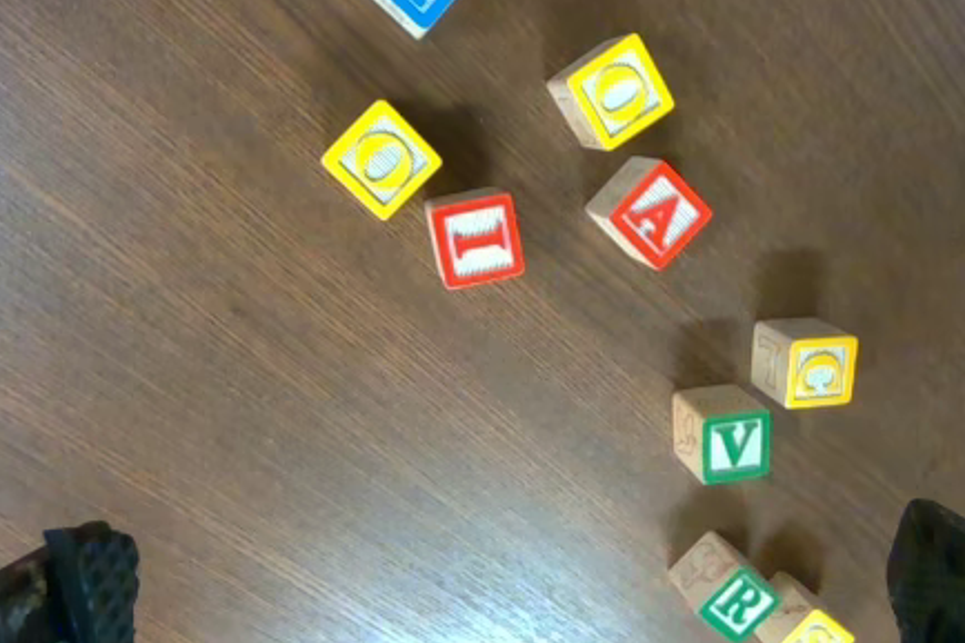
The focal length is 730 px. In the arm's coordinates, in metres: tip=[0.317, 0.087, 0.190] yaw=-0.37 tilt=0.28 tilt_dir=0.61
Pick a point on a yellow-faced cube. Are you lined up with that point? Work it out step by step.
Yellow-faced cube: pixel (383, 161)
Spot straight below the gripper: (408, 277)
Offset right in the picture ~ -0.009 m
Offset up in the picture ~ 0.046 m
Picture right, in the arm's axes = (cos(yaw), sin(yaw)) = (cos(-0.37), sin(-0.37)) = (0.932, -0.362)
Picture up, in the arm's axes = (-sin(yaw), cos(yaw)) = (0.362, 0.932)
Move = offset right * picture right + offset up * picture up = -0.009 * (0.932, -0.362) + 0.046 * (0.362, 0.932) = (0.008, 0.046) m
Goal = tip + move = (0.317, 0.087) + (0.008, 0.046) = (0.325, 0.133) m
Distance to move = sqrt(0.008**2 + 0.046**2) = 0.047 m
Lined up (within 0.02 m)? 0.047 >= 0.02, so no
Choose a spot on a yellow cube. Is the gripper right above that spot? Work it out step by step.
Yellow cube: pixel (808, 639)
Spot straight below the gripper: (408, 277)
Offset right in the picture ~ 0.178 m
Offset up in the picture ~ -0.168 m
Picture right, in the arm's axes = (cos(yaw), sin(yaw)) = (cos(-0.37), sin(-0.37)) = (0.932, -0.362)
Picture up, in the arm's axes = (-sin(yaw), cos(yaw)) = (0.362, 0.932)
Move = offset right * picture right + offset up * picture up = 0.178 * (0.932, -0.362) + (-0.168) * (0.362, 0.932) = (0.105, -0.221) m
Goal = tip + move = (0.317, 0.087) + (0.105, -0.221) = (0.422, -0.134) m
Distance to move = sqrt(0.105**2 + (-0.221)**2) = 0.245 m
Lined up (within 0.02 m)? 0.245 >= 0.02, so no
